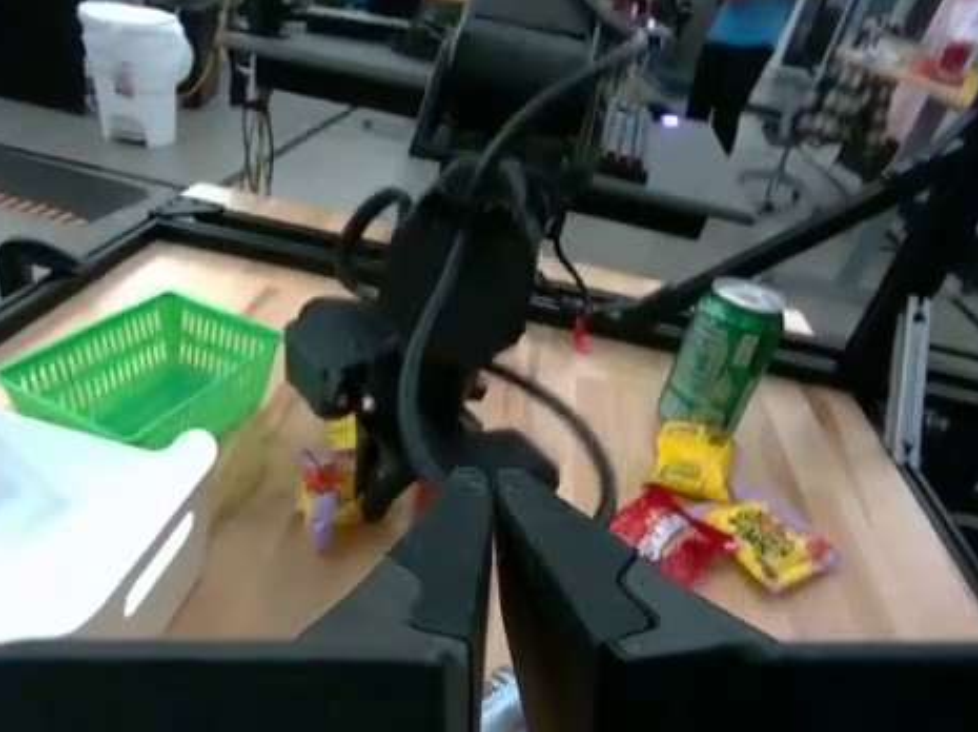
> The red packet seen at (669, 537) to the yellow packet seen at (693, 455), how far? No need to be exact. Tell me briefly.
Somewhere around 94 millimetres.
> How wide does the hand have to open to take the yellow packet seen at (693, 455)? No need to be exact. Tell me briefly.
About 53 millimetres, judging by the image.
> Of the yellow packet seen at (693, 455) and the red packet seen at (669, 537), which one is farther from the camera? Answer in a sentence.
The farther one is the yellow packet.
